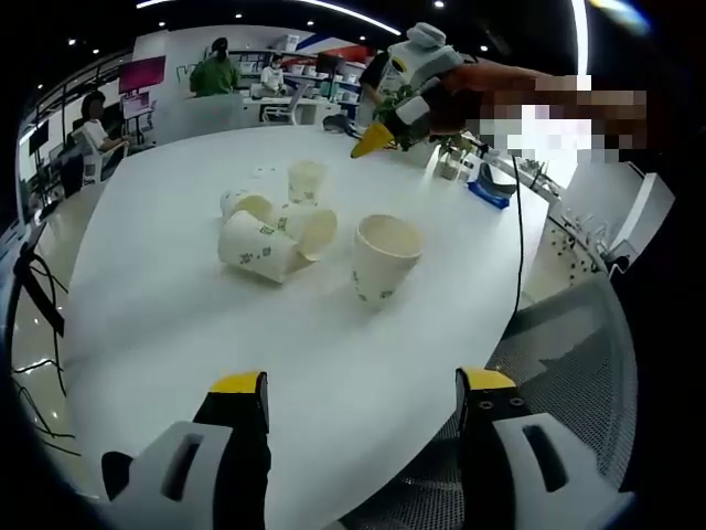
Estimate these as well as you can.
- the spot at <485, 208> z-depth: 26.4 inches
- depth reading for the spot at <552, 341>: 11.0 inches
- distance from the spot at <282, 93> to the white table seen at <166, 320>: 173.8 inches
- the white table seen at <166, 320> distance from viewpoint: 7.7 inches
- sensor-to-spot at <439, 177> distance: 30.5 inches
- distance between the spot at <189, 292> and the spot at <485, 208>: 31.3 inches
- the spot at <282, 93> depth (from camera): 124.1 inches
